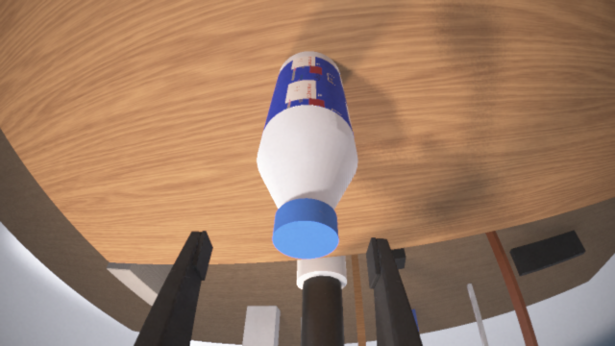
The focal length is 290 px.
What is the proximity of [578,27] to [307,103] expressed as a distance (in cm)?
33.0

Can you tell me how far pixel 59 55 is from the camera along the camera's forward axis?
225 millimetres

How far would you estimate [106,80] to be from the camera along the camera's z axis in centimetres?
25.4

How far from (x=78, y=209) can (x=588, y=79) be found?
816mm

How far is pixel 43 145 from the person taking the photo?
1.018 feet

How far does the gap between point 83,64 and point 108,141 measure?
10.8 cm

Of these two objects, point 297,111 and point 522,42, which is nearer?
point 297,111

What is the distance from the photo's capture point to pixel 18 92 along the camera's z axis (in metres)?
0.248

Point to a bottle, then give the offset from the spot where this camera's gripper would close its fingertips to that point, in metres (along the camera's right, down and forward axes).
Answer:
(307, 155), offset (0.010, -0.043, 0.005)

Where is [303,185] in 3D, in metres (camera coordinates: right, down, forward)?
(-0.002, 0.006, 0.134)

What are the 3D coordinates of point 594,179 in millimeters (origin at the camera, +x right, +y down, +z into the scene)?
(523, 11, 338)

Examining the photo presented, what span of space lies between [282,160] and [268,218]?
10.43 inches

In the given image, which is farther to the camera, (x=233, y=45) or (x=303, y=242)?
(x=233, y=45)

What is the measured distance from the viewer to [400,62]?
0.247m

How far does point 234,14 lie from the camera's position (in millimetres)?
220

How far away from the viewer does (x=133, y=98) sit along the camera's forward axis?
271 millimetres

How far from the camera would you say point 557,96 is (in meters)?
0.250

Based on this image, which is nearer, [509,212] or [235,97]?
[235,97]
